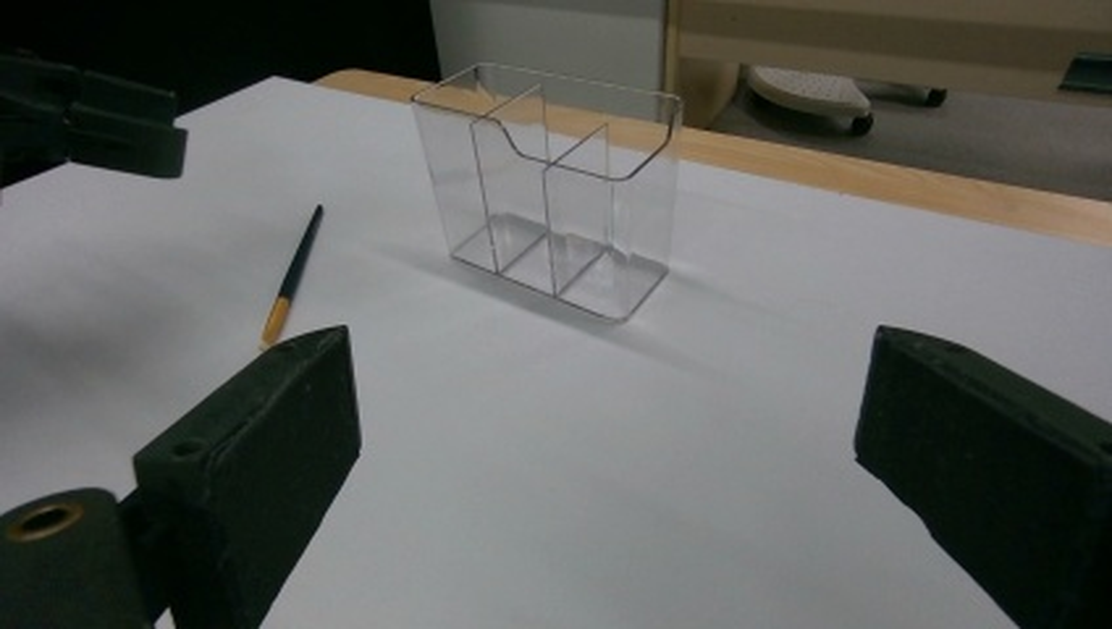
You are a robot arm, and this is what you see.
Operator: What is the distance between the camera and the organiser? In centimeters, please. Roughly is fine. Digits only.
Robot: 26
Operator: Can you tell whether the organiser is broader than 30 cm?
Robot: No
